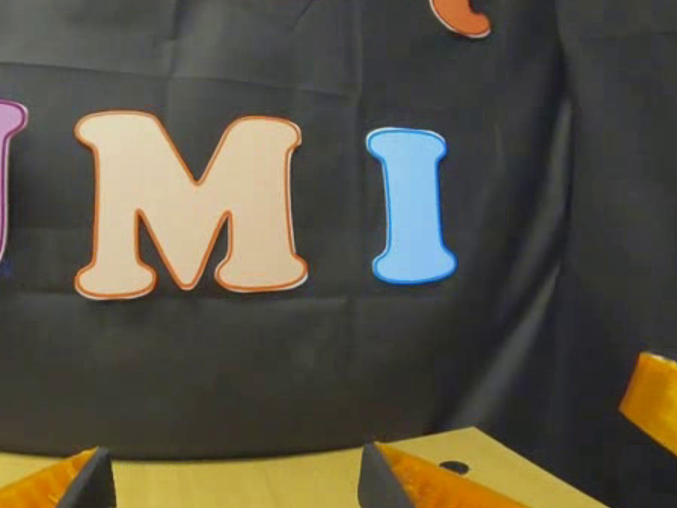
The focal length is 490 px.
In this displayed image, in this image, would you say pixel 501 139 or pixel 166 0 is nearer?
pixel 166 0

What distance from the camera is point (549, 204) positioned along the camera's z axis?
914 mm

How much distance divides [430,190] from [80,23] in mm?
634

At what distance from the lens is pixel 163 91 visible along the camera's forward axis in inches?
24.23

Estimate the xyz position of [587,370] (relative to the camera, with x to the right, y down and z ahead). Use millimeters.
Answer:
(491, 247, 824)

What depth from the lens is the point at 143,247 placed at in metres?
0.620

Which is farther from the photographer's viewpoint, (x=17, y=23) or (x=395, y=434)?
(x=395, y=434)

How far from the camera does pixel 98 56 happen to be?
569 millimetres

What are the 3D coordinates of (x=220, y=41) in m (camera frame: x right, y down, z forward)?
(-0.164, -0.366, 0.648)

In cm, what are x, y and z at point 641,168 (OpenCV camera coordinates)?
(64.4, -19.3, 85.1)

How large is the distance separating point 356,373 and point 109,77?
25.53 inches

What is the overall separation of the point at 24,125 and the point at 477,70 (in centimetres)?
79.4

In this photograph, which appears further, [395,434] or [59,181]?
[395,434]

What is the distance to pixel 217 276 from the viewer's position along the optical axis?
672mm

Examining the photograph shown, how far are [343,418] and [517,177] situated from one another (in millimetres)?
595

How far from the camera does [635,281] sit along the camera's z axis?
31.92 inches

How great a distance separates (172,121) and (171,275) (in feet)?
0.817

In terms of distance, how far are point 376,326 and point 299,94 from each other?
1.435ft

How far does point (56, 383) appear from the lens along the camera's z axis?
59.0 centimetres

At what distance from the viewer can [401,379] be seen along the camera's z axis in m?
0.818

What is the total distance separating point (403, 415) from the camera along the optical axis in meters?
0.826
